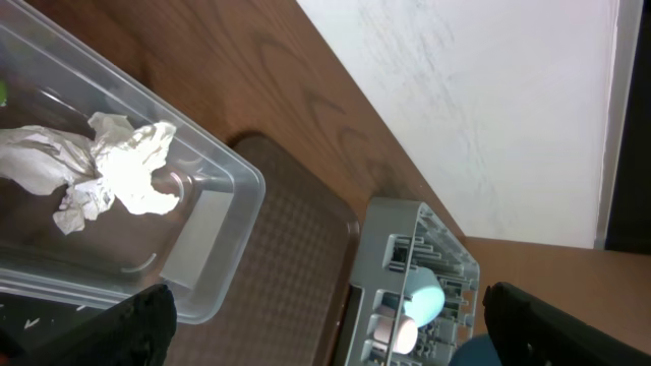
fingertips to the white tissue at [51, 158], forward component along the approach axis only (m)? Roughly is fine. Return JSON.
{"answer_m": 0.14}
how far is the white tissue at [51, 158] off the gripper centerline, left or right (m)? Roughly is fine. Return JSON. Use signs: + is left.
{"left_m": 0.19}
